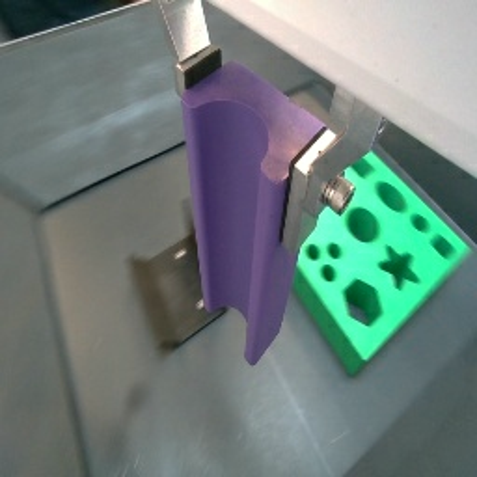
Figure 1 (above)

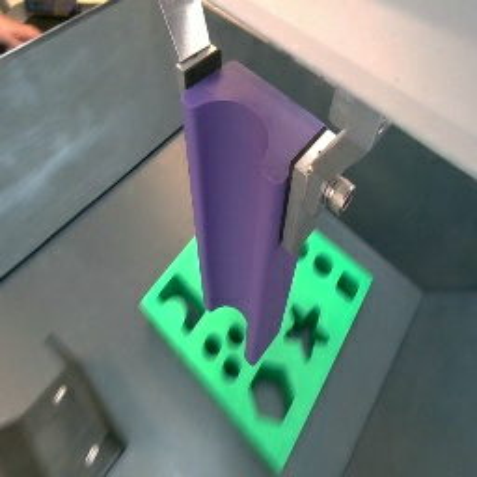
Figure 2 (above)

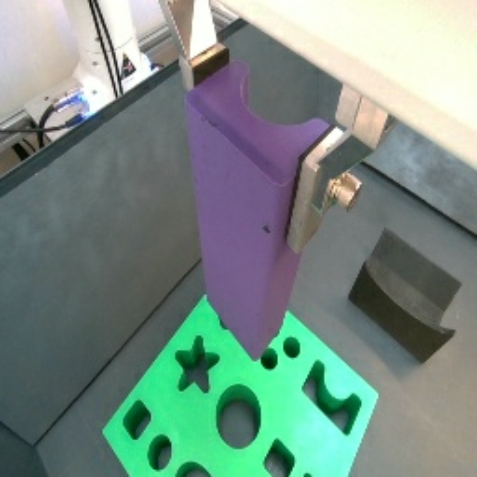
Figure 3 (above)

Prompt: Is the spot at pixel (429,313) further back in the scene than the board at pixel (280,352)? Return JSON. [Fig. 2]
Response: {"answer": true}

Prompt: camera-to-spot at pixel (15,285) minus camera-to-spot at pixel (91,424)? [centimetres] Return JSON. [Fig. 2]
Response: {"answer_cm": 8.6}

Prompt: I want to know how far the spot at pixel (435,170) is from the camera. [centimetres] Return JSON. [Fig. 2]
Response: {"answer_cm": 37.6}

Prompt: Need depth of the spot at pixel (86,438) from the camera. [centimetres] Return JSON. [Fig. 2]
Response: {"answer_cm": 35.6}

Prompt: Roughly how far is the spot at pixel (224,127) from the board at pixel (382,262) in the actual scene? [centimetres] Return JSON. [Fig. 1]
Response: {"answer_cm": 36.2}

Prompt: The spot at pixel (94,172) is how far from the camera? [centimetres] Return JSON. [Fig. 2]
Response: {"answer_cm": 51.8}

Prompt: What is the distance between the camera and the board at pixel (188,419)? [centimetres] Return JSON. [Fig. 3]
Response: {"answer_cm": 33.3}

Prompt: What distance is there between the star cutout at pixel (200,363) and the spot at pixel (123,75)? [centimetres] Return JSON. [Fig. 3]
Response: {"answer_cm": 42.7}

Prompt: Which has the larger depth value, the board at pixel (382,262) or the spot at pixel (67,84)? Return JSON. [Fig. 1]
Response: {"answer": "spot at pixel (67,84)"}

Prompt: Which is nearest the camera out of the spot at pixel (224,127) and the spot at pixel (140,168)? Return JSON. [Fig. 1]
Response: {"answer": "spot at pixel (224,127)"}

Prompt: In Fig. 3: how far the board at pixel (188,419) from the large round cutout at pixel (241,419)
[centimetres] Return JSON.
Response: {"answer_cm": 7.6}

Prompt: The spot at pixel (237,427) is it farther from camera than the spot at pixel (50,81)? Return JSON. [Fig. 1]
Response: {"answer": false}

